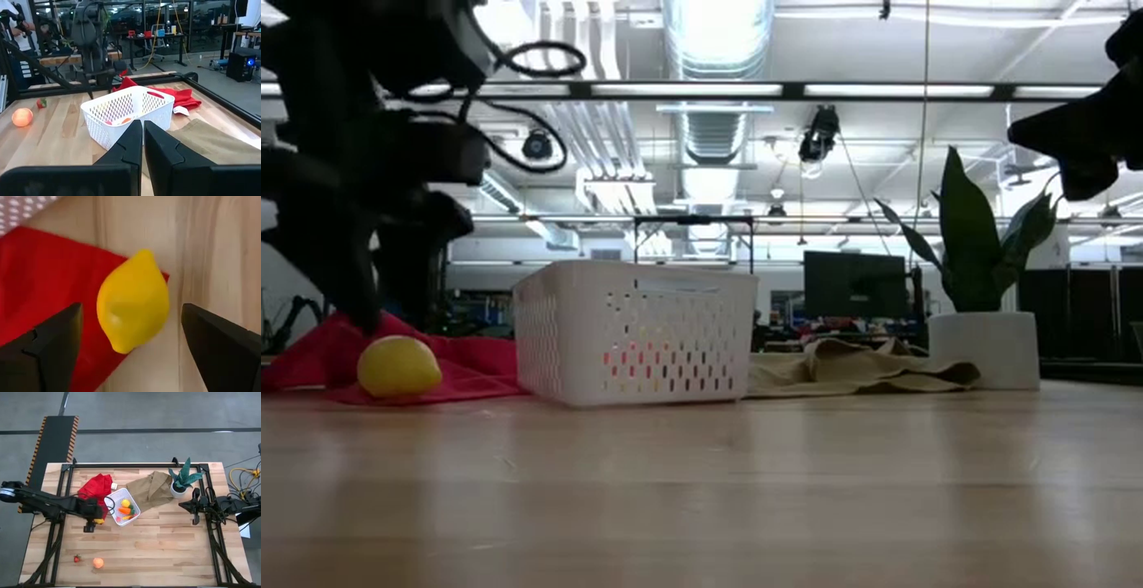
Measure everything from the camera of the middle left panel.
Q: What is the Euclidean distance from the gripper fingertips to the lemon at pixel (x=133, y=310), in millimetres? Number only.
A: 11
